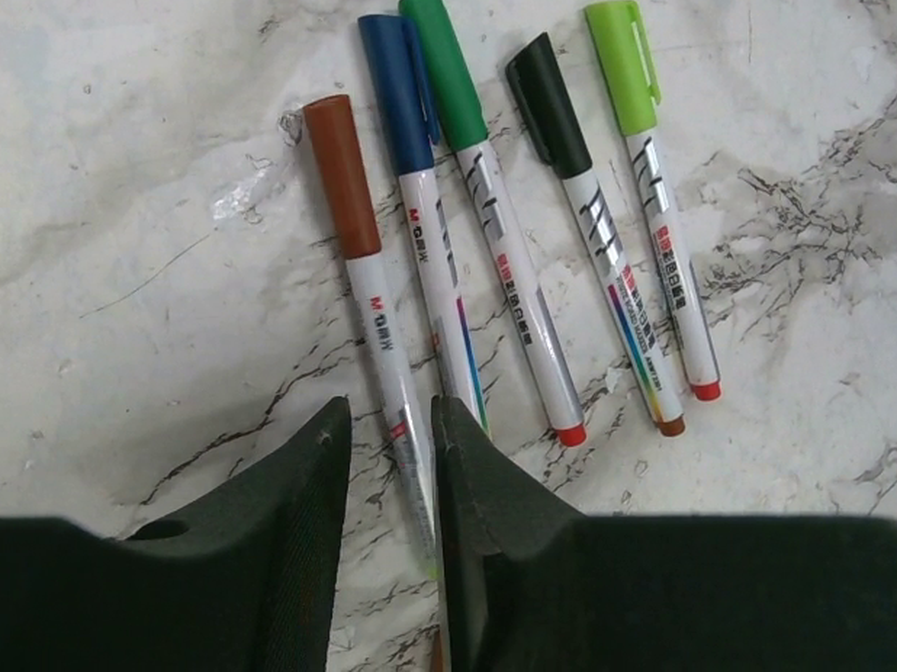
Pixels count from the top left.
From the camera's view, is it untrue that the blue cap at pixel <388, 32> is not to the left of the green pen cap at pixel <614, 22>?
yes
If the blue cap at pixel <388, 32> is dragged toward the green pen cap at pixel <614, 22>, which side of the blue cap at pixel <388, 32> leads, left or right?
right
